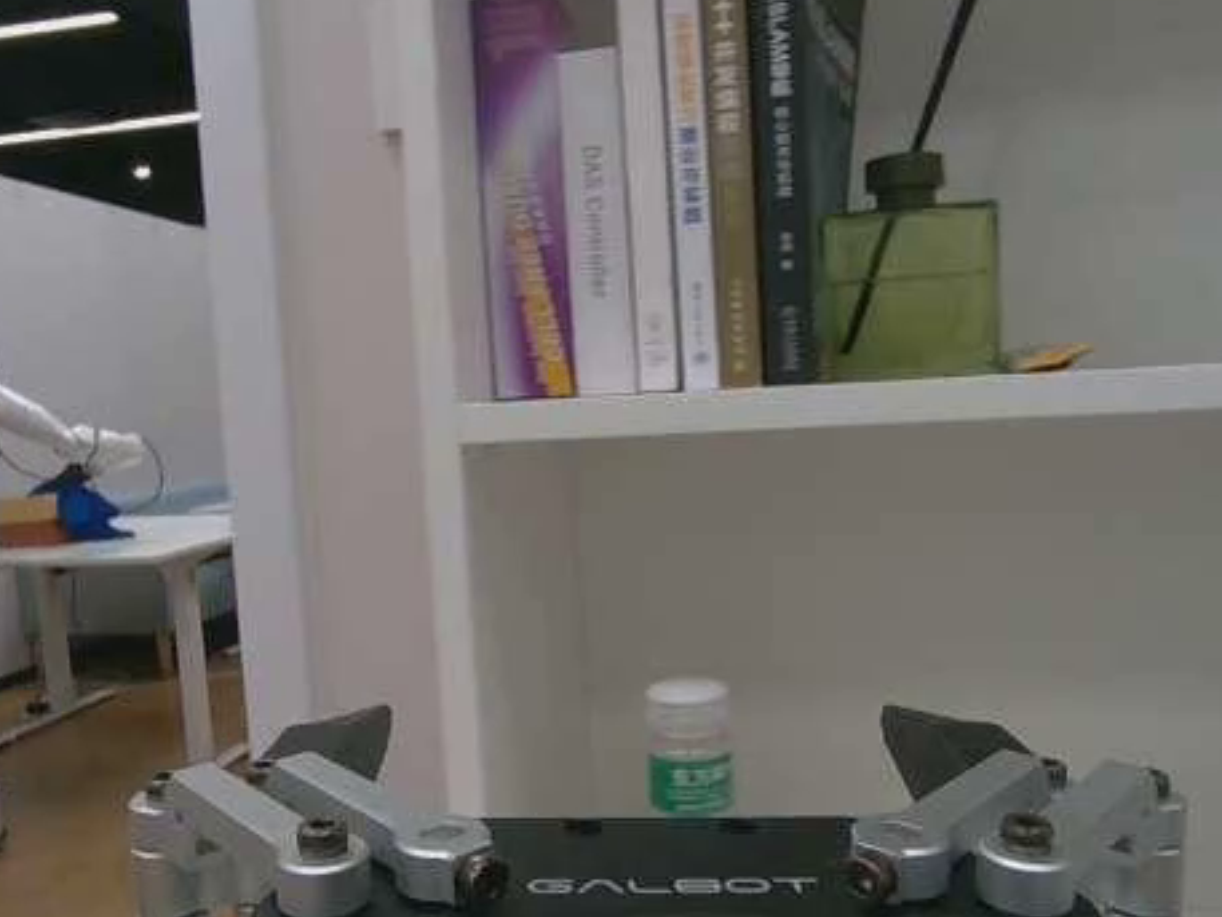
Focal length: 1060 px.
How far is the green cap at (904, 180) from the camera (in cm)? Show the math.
Physical size ≈ 3.8 cm
Opposite edges: (867, 180), (942, 180)
Apparent size = 942 - 867 = 75 px
Distance from the camera = focal length * physical size / apparent size = 1060 * 3.8 / 75 = 53.7 cm
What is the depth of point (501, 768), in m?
0.525
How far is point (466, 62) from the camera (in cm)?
51.5
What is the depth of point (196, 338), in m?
5.418
